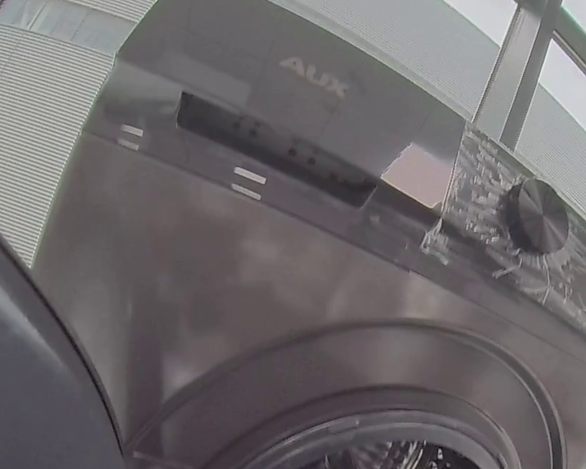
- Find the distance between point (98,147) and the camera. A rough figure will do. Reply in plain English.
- The depth of point (98,147) is 21 cm.
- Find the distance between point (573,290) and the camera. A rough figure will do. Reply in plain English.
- The depth of point (573,290) is 26 cm.
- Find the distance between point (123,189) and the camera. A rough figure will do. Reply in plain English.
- The depth of point (123,189) is 21 cm.
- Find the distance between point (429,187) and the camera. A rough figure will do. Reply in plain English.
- The depth of point (429,187) is 23 cm.
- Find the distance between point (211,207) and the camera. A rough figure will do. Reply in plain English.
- The depth of point (211,207) is 22 cm.
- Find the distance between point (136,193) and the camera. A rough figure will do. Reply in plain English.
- The depth of point (136,193) is 21 cm.
